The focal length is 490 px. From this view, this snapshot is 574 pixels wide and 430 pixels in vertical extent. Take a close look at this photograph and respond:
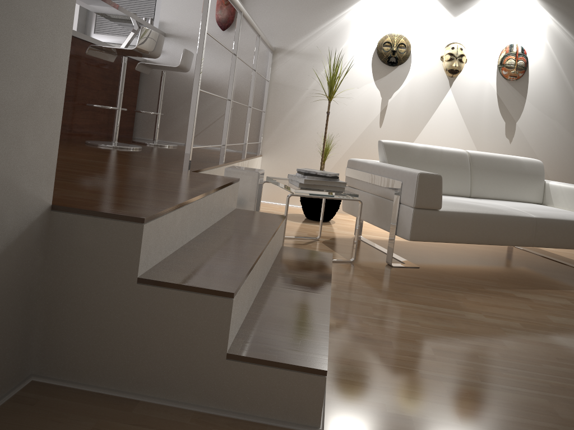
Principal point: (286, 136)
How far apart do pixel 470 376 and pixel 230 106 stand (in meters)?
2.13

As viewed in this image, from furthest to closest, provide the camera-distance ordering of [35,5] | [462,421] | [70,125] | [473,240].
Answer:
[70,125] → [473,240] → [462,421] → [35,5]

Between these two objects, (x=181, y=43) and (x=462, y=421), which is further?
(x=181, y=43)

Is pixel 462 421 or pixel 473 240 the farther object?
pixel 473 240

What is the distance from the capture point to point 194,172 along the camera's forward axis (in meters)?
2.52

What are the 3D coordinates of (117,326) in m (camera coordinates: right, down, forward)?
(-0.43, 0.48, 1.24)

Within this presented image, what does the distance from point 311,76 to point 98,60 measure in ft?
6.24

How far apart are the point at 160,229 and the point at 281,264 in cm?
83

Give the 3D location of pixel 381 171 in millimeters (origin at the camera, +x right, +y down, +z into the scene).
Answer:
(596, 218, 3098)

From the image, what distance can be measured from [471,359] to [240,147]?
10.8ft

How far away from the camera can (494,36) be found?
452 cm

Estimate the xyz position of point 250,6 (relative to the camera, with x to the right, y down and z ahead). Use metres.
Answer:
(-0.35, -1.26, 4.75)

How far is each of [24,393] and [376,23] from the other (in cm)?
411

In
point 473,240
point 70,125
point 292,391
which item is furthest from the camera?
point 70,125

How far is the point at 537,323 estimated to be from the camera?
2.19m

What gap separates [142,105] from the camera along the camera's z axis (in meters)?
4.87

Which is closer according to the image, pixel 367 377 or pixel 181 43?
pixel 367 377

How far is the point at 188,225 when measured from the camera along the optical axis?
5.34 ft

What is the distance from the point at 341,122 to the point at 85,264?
3.59m

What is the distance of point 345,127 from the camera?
4658 mm

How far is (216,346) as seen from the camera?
1217mm

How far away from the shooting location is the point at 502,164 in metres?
3.73

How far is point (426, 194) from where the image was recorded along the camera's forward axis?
275cm
